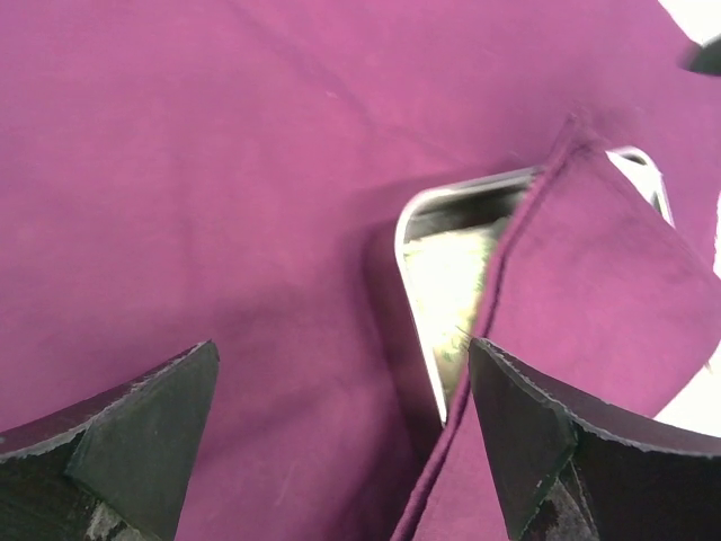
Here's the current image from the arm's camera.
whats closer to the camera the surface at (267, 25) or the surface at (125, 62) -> The surface at (125, 62)
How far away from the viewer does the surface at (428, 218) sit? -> 9.6 in
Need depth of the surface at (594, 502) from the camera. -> 2.8 in
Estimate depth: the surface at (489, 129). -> 11.4 in
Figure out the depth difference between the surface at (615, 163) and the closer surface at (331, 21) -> 1.7 in
